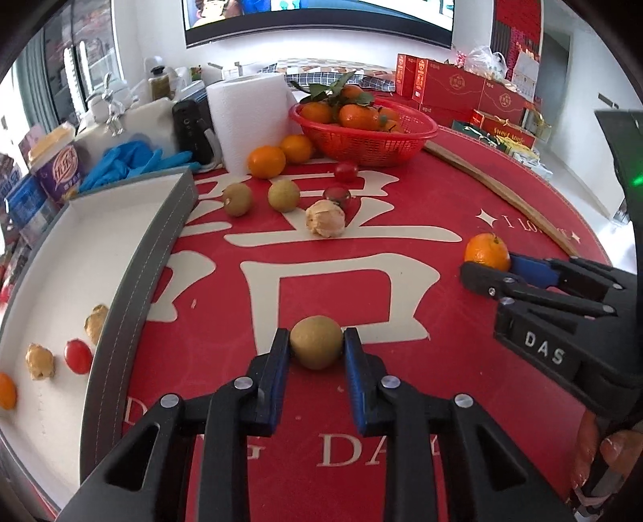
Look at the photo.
If you index the photo as a matrix with rows counted from the top, does the paper towel roll sit in a later row than the round tan-green longan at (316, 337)? -> no
If a divider is placed between the cherry tomato at (347, 171) and the paper towel roll, on which side of it in the image does the cherry tomato at (347, 171) end up, left or right? -> right
In a left-right flipped copy of this picture, which side would the cherry tomato at (347, 171) be on relative to the paper towel roll, right or left? -> left
If the robot must leave behind whichever item appears nearer the top of the photo, which of the cherry tomato at (347, 171) or the round tan-green longan does it take? -> the round tan-green longan
